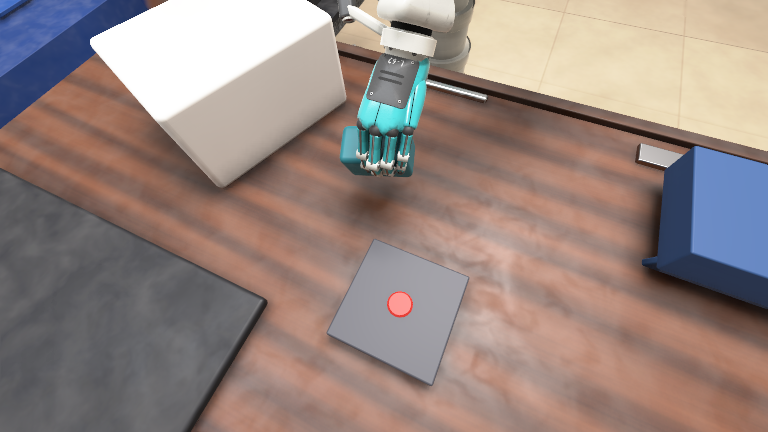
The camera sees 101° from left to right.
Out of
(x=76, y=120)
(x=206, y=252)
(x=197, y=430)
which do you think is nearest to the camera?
(x=197, y=430)

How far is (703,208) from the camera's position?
0.982ft

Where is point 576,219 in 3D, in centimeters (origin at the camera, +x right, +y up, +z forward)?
(22.5, -0.4, 37.4)

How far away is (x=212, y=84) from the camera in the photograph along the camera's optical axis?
0.320m

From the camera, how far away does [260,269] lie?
36.4 centimetres

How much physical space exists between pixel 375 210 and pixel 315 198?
7.8 cm

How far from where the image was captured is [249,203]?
0.405 meters

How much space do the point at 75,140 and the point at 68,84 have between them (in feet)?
0.454

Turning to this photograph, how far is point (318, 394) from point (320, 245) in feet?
0.500

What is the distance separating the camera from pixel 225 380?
31.3cm

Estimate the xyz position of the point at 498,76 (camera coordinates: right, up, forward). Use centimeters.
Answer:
(57.0, 69.5, 159.5)

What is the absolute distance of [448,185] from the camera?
40.3 cm

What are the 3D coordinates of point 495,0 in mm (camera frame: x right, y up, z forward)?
(657, 1270, 1888)

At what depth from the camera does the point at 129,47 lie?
35.1 cm

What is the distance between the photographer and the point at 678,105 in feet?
4.775

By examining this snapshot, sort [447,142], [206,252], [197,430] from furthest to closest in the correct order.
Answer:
[447,142] → [206,252] → [197,430]

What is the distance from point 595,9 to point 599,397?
2246mm

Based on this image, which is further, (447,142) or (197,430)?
(447,142)

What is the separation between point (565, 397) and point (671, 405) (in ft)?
0.300

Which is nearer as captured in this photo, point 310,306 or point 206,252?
point 310,306

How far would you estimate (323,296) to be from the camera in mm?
346

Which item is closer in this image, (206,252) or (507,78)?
(206,252)

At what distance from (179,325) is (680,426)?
473 mm
